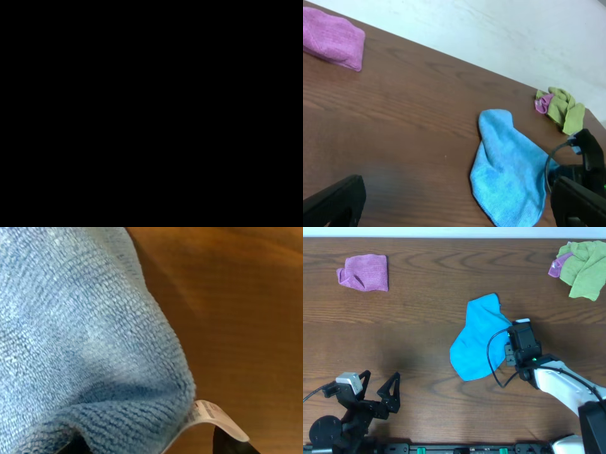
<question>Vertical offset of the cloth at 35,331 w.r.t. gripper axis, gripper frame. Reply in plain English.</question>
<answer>On the wrist cam picture, the cloth at 35,331 is away from where the fingers aim, vertically, by 1.3 inches up.</answer>
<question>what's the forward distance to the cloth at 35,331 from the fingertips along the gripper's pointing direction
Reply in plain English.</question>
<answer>The along-axis distance from the fingertips to the cloth at 35,331 works out to 1.4 inches.</answer>
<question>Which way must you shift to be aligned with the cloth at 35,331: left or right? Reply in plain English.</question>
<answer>For alignment with the cloth at 35,331, the direction of travel is left.</answer>
